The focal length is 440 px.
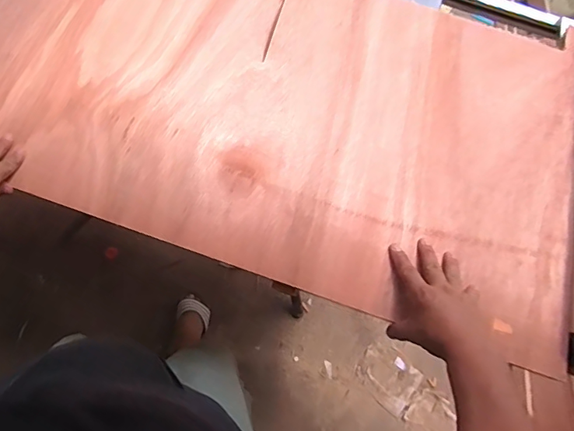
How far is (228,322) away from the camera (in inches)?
58.68

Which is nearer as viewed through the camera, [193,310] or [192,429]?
[192,429]

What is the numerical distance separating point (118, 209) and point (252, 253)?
8.21 inches

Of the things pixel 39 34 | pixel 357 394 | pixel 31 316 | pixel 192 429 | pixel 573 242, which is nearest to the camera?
pixel 192 429

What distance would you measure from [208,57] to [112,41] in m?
0.16

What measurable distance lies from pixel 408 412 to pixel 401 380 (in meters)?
0.09

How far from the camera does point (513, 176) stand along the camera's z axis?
76.9 centimetres

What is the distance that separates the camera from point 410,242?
2.314ft

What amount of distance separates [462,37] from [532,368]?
53.6cm

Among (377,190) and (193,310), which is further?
(193,310)

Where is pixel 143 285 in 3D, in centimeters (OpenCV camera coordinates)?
(-48.2, 23.3, 141.8)

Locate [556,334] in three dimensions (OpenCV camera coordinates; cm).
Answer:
(36.7, 16.1, 72.1)

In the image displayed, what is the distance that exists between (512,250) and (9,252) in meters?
1.37

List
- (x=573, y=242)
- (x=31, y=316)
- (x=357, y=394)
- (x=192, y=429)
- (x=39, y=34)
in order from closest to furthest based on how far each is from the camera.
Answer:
(x=192, y=429) < (x=39, y=34) < (x=573, y=242) < (x=31, y=316) < (x=357, y=394)

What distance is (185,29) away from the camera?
0.70 metres

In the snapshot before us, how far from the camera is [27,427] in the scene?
30.0 centimetres

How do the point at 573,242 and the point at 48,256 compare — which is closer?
the point at 573,242

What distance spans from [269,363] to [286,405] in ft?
0.41

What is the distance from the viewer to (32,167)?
589 mm

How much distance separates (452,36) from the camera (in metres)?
0.81

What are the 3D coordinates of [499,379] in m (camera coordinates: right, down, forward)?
(0.216, 0.169, 0.536)

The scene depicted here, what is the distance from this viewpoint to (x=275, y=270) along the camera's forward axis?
0.65 m

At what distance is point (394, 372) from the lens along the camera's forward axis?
1580 mm
